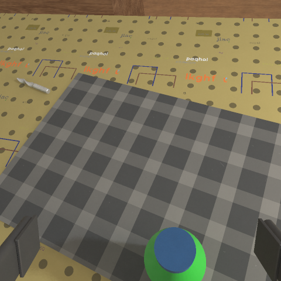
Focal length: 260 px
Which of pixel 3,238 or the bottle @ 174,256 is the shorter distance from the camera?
bottle @ 174,256

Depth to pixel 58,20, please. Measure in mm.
653

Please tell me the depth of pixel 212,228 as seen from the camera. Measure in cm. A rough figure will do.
34

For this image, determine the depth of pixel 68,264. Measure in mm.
340

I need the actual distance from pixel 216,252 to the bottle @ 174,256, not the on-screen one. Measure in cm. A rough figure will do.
17

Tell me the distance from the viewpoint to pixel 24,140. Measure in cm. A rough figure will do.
46

